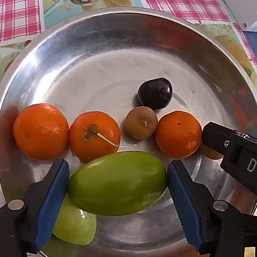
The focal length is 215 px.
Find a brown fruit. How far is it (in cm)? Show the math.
Pixel: (141, 123)
Endpoints: (132, 138), (148, 107)
Size in pixels = √((148 - 132)² + (138 - 107)²) = 35 px
Physical size ≈ 2.6 cm
Depth = focal length × physical size / size in pixels = 215 × 2.6 / 35 = 16.0 cm
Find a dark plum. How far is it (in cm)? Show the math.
Pixel: (155, 93)
Endpoints: (137, 99), (172, 90)
Size in pixels = √((172 - 137)² + (99 - 90)²) = 36 px
Physical size ≈ 3.0 cm
Depth = focal length × physical size / size in pixels = 215 × 3.0 / 36 = 17.9 cm
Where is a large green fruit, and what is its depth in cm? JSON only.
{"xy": [117, 184], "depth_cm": 10.1}
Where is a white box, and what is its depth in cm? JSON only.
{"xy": [242, 0], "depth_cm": 24.1}
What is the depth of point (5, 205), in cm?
7.1
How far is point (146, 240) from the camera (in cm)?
15.0
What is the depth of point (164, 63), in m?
0.206
